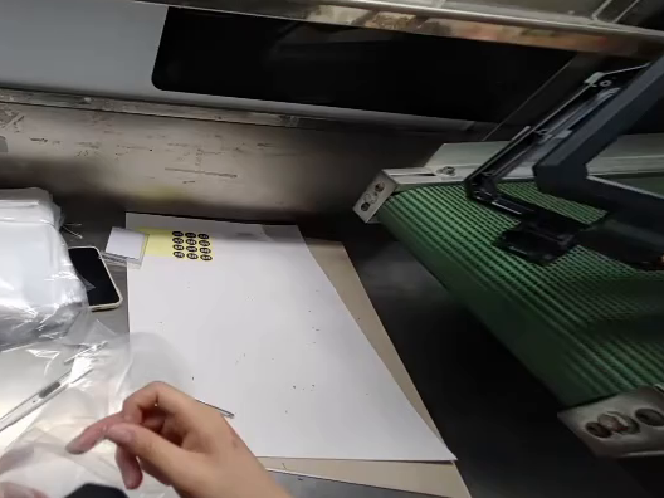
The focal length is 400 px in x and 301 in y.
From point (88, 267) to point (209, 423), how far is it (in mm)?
392

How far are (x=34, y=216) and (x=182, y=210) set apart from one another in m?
0.268

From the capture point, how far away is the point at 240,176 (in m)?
0.663

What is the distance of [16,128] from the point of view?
43.5 cm

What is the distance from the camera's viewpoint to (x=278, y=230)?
0.778 m

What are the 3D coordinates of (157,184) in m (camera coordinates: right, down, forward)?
(-0.248, -0.144, 0.616)

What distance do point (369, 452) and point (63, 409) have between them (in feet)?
1.039

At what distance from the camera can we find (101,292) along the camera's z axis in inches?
18.04

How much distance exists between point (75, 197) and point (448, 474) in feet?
2.093

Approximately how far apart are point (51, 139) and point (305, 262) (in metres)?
0.470

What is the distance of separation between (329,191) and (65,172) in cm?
44.0

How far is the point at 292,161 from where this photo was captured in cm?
69.0

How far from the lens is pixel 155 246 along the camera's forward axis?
599 millimetres

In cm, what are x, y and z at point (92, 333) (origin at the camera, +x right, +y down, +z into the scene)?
(-24.7, 13.1, 40.1)

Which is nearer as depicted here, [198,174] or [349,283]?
[198,174]

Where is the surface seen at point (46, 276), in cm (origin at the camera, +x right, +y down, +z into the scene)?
(-29.6, 3.9, 37.9)

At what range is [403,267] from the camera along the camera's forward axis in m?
0.829

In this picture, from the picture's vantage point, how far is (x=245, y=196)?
0.697m

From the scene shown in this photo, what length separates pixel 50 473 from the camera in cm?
21.6
